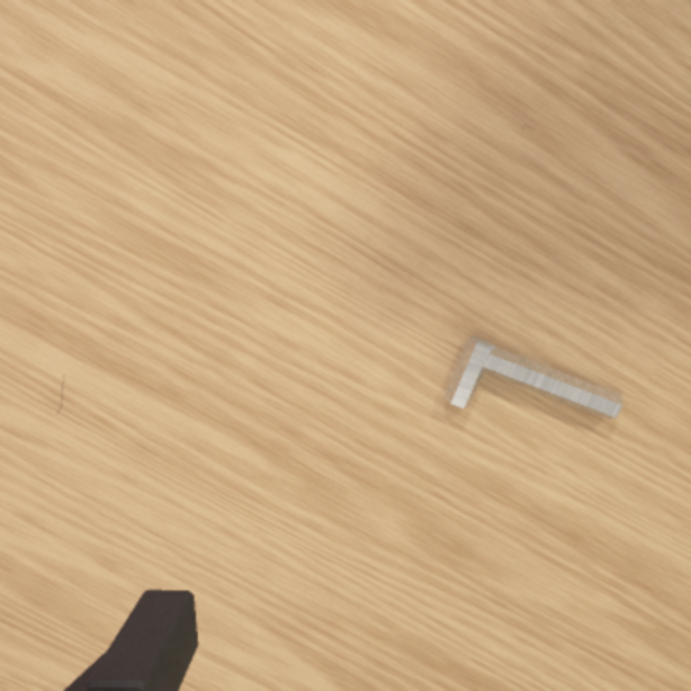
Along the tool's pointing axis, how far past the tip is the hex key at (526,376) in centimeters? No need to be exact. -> About 10 cm.
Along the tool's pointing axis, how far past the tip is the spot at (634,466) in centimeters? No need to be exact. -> About 11 cm.
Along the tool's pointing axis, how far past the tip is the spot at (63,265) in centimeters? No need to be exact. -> About 11 cm.
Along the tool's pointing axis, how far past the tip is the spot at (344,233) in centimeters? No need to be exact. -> About 11 cm.
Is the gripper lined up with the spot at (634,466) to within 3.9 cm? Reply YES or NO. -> NO
